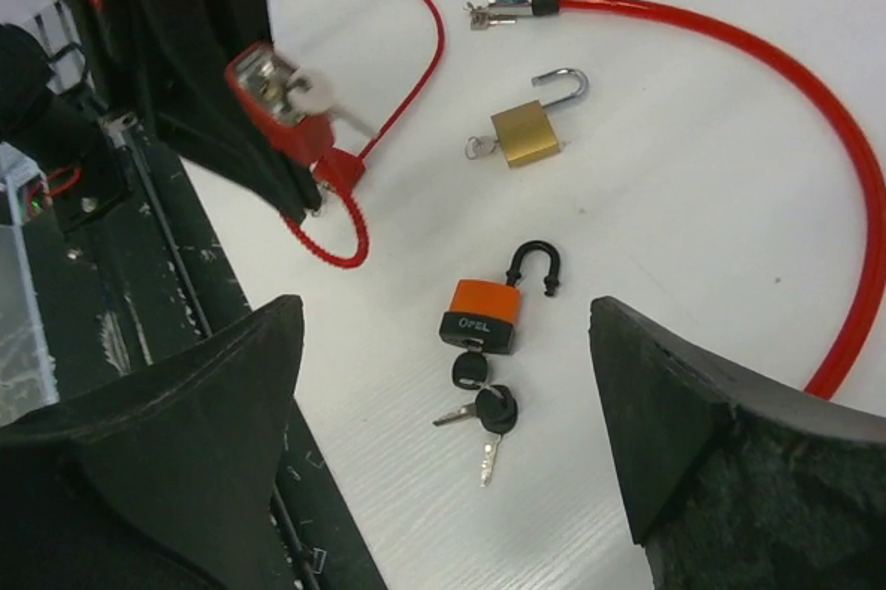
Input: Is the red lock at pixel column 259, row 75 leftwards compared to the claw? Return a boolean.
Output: true
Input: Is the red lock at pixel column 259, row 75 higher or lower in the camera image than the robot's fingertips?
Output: In the camera image, the red lock at pixel column 259, row 75 appears higher than the robot's fingertips.
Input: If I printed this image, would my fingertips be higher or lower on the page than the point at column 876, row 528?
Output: In the image, the fingertips appear higher than the point at column 876, row 528.
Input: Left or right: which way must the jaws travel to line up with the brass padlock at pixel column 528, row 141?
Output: The brass padlock at pixel column 528, row 141? right.
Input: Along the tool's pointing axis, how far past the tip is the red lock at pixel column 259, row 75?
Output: Still 77 mm.
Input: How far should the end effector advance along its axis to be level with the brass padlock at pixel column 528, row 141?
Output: Around 253 mm to go.
